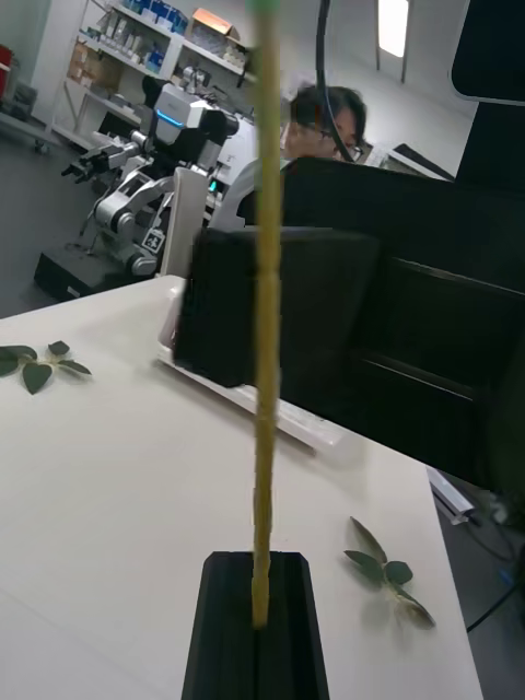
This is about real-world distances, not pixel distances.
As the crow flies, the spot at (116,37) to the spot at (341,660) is 705 centimetres.
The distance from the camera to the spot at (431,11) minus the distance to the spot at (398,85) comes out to -137 centimetres.
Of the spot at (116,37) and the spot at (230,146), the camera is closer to the spot at (230,146).
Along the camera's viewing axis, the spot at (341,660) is 40 centimetres out.
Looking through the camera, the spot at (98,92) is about 575 centimetres away.
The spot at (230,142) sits 294 centimetres from the camera.
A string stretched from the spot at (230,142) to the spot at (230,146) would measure 2 centimetres.
